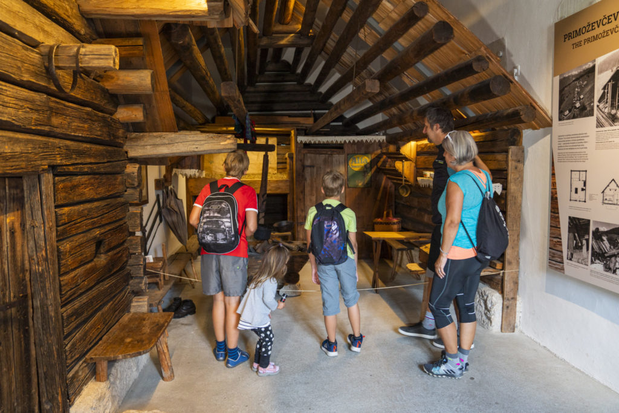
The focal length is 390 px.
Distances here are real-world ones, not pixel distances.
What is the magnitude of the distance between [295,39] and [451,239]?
13.7ft

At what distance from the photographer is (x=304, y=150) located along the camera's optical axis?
7.76 metres

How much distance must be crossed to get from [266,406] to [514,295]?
283 centimetres

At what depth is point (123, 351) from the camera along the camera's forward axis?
2.72 m

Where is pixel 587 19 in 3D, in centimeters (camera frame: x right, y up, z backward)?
(216, 146, -302)

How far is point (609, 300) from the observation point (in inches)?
120

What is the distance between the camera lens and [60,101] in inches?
93.0

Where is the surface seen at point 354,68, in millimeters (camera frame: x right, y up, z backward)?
(550, 1682, -4734)

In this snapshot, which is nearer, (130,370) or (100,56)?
(100,56)

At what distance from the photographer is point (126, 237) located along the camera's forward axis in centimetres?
349

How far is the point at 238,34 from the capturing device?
468 centimetres

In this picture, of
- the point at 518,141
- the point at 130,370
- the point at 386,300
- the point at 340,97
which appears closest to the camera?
the point at 130,370

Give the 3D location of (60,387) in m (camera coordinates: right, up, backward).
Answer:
(-1.52, -1.11, -2.37)

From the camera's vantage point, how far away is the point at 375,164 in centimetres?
780

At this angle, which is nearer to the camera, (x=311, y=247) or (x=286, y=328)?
(x=311, y=247)

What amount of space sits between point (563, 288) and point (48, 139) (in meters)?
4.19

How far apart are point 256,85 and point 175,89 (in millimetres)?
2363

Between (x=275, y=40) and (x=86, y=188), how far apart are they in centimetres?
405

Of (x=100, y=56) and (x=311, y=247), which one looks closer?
(x=100, y=56)

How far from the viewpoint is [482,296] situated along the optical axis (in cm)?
437

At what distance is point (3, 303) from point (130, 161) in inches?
68.3

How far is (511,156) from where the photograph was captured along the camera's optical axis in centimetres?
394

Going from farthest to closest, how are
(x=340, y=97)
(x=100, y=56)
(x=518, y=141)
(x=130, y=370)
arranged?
1. (x=340, y=97)
2. (x=518, y=141)
3. (x=130, y=370)
4. (x=100, y=56)
